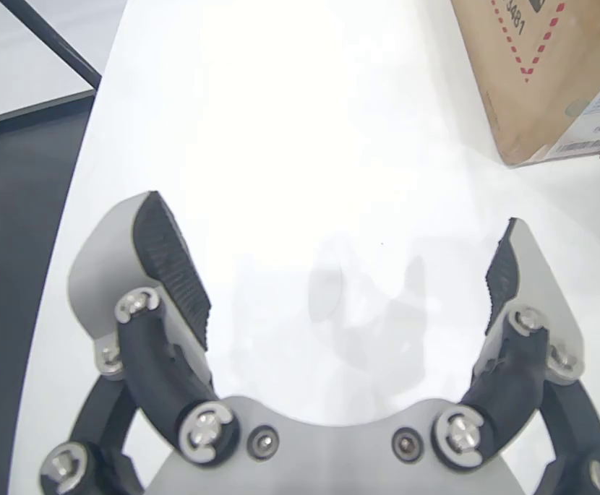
Estimate how far from the lens the point at column 147, row 17 is.
1: 132.4 centimetres
2: 35.0 centimetres
3: 68.1 centimetres
2
Estimate how far from the lens the point at column 260, row 334 is.
1: 23.6 centimetres
2: 33.1 centimetres
1
Estimate how far from the lens the point at column 367, row 212 is.
1: 24.0 centimetres
2: 11.9 centimetres
3: 48.4 centimetres
4: 97.6 centimetres
1
Estimate how far from the lens the point at column 340, row 315 is.
1: 22.7 centimetres
2: 43.1 centimetres
1
Estimate how far from the lens the point at column 188, row 76 is.
1: 31.3 centimetres
2: 162.1 centimetres
3: 93.7 centimetres
4: 54.2 centimetres
1
Estimate how far from the lens the point at column 35, row 50 is.
1: 63.0 centimetres
2: 131.4 centimetres
2
Depth estimate for the point at column 483, row 133, please.
1: 23.5 centimetres
2: 43.0 centimetres
1
